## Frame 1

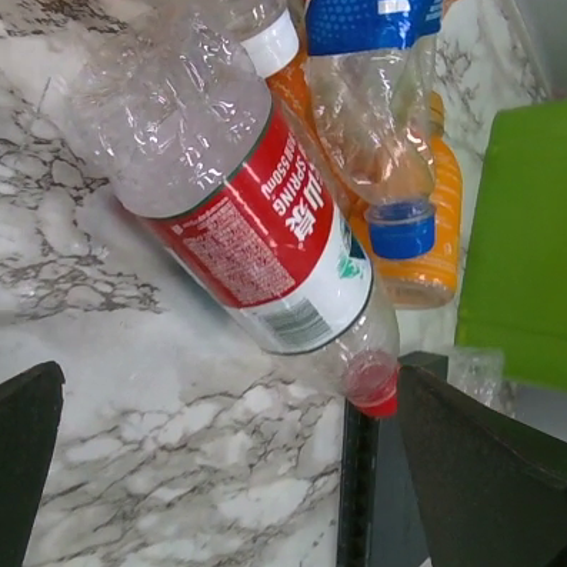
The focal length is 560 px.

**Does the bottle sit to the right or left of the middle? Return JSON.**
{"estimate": "left"}

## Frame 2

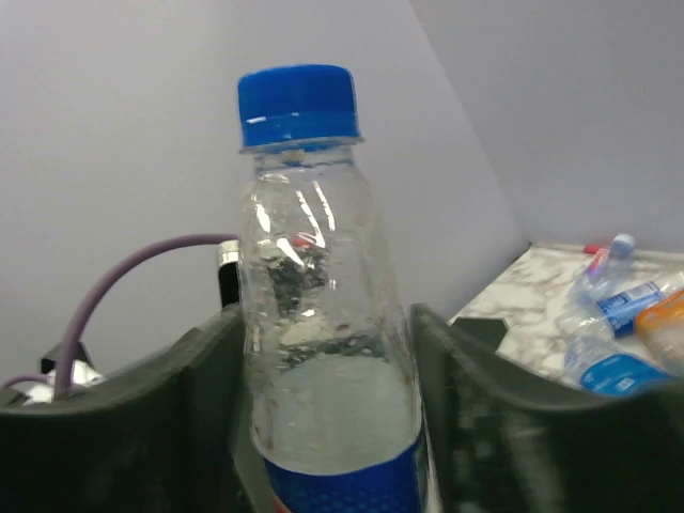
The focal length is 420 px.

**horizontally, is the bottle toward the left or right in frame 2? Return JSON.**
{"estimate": "right"}

